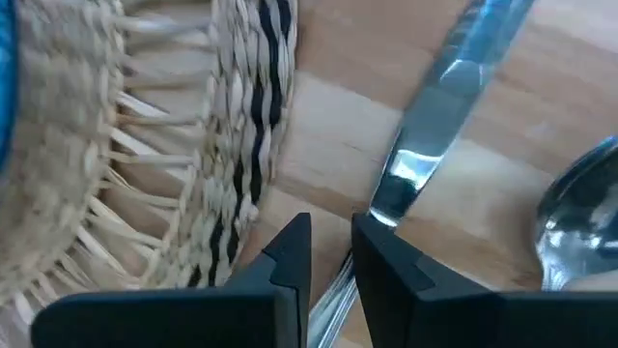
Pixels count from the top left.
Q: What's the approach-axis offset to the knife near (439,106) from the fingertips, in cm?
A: 1.1 cm ahead.
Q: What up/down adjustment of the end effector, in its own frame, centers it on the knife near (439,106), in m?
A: You'd move 0.040 m up.
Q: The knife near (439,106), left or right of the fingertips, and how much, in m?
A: It comes to 0.034 m right.
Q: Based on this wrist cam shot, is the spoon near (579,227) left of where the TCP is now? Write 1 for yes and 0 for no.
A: 0
